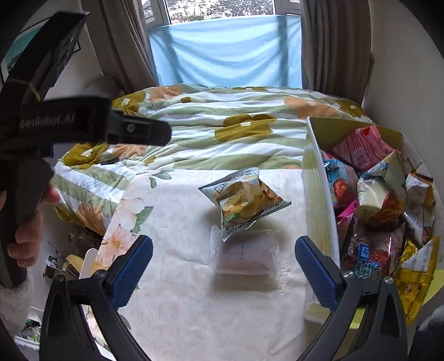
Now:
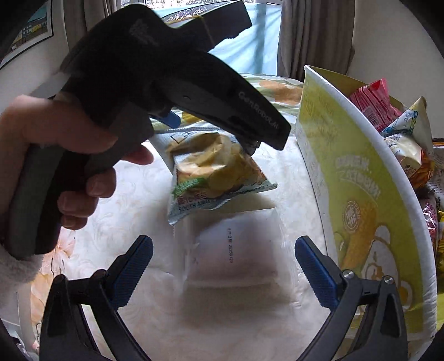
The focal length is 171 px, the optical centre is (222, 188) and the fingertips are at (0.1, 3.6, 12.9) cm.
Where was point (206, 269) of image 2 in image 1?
[227, 263]
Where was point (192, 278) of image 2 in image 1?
[219, 268]
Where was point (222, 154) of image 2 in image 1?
[246, 195]
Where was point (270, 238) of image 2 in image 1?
[265, 247]
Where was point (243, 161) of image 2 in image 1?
[260, 195]
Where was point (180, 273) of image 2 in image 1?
[212, 264]
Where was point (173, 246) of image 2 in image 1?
[209, 248]
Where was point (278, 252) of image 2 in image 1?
[270, 256]
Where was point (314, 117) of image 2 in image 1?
[310, 164]
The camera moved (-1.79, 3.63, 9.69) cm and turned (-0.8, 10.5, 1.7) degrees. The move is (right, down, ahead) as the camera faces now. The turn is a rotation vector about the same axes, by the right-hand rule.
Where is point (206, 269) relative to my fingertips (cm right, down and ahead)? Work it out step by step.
In image 1: (227, 263)
Lens distortion: small
Corrected for the turn = (227, 263) rotated by (0.8, -10.5, -1.7) degrees = (198, 261)
Shift in x = 198 - 206 = -8 px, too small to triangulate
Depth by eye ≈ 11.7 cm
Right of the camera ≈ -1.2 cm
Down from the camera ≈ 6.1 cm
From the fingertips = (right, down, depth) - fingertips = (-1.2, 6.1, 11.7) - (0.1, 3.6, 12.9) = (-1.3, 2.5, -1.2) cm
If I closed now, would that point be between the fingertips? no
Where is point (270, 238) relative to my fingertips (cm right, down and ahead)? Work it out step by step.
In image 1: (265, 247)
Lens distortion: too large to triangulate
Depth by eye ≈ 12.9 cm
Right of the camera ≈ 3.9 cm
Down from the camera ≈ 4.1 cm
From the fingertips = (right, down, depth) - fingertips = (3.9, 4.1, 12.9) - (0.1, 3.6, 12.9) = (3.8, 0.5, 0.0) cm
If I closed now, would that point be between the fingertips? maybe
